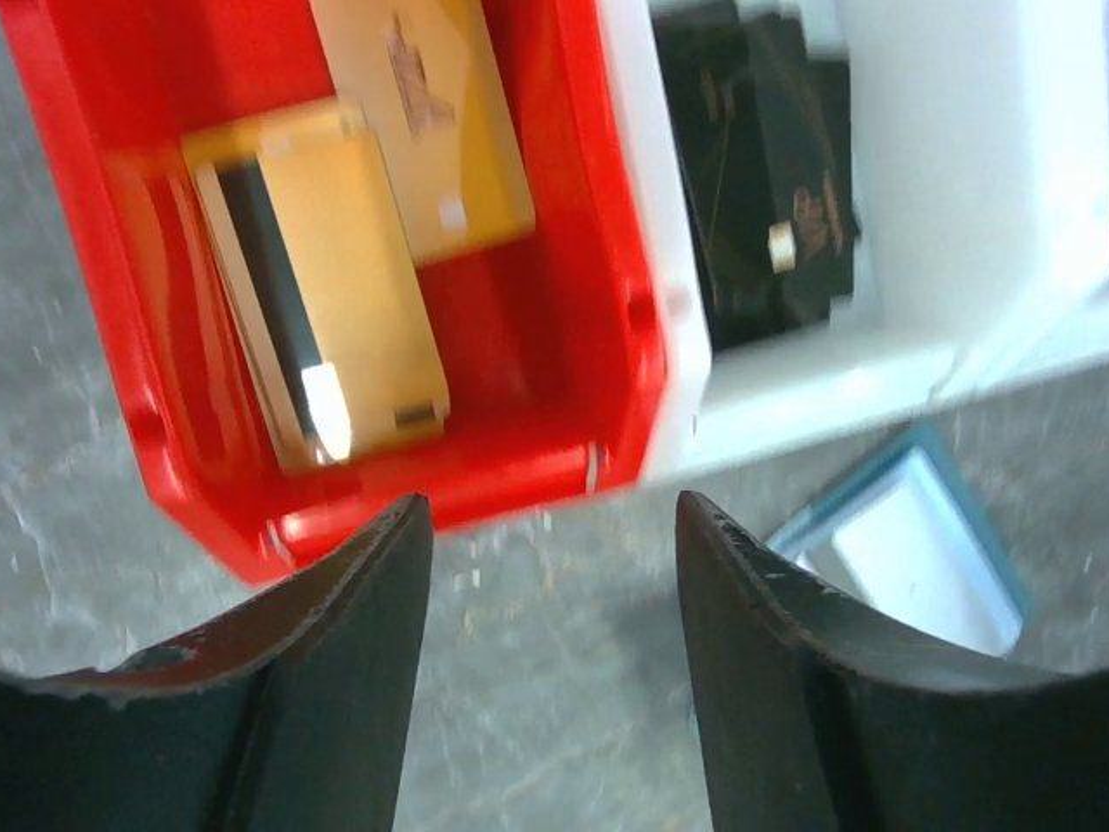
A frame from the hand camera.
Q1. With a dark bar growing down from the image's top, would the tan-gold credit card near (291, 174) stay uncovered longer than the tan credit card near (409, 47)?
A. yes
B. no
A1. A. yes

Q2. If a grasp were aimed at the exact centre of this view, on which side of the gripper would the tan-gold credit card near (291, 174) be, right or left?
A. left
B. right
A2. A. left

Q3. Which thirds line could the tan-gold credit card near (291, 174) reach without crossing the centre of the frame: right or left?
A. left
B. right
A3. A. left

